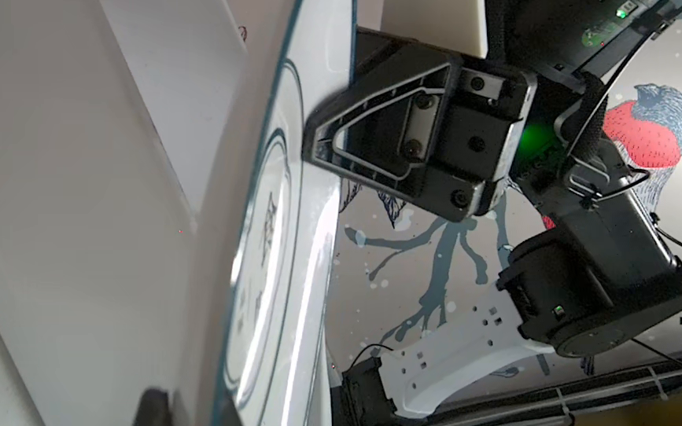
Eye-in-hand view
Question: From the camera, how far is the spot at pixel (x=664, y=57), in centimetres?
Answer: Depth: 93.1 centimetres.

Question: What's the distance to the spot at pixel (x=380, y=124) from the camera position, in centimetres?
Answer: 25.1 centimetres from the camera.

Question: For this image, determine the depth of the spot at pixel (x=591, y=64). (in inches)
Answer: It's roughly 13.0 inches from the lens.

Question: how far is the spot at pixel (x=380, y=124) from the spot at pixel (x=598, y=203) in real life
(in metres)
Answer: It comes to 0.227 metres.

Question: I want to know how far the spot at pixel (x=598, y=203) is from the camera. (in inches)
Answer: The depth is 16.7 inches.

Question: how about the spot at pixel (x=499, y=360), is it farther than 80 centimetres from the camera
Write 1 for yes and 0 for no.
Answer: 0

